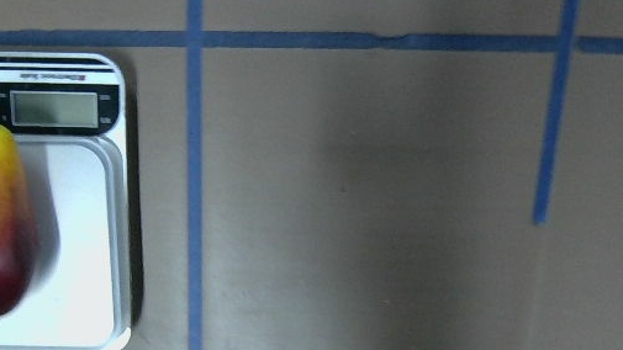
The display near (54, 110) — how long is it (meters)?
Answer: 0.055 meters or so.
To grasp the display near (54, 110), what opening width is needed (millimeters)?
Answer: roughly 23 millimeters
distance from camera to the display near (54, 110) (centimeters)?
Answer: 37.6 centimeters or so.
